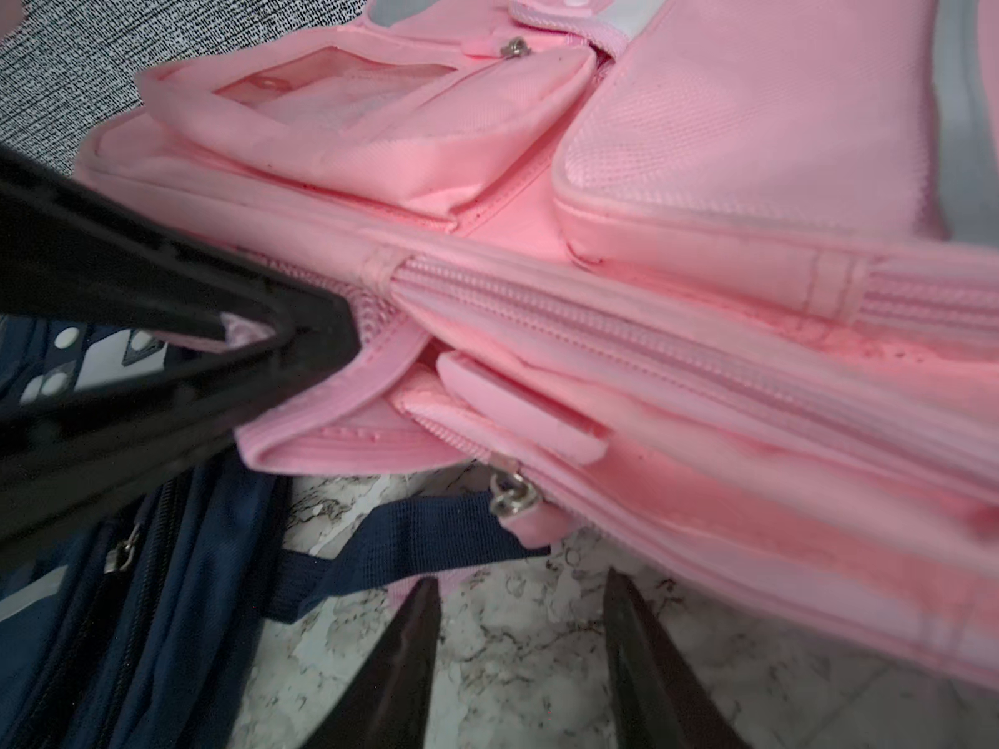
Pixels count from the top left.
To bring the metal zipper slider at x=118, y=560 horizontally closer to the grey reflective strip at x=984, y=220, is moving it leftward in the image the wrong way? yes
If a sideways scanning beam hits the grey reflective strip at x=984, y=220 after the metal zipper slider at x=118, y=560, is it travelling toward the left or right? right
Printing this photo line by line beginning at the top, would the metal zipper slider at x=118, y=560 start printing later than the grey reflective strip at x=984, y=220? yes
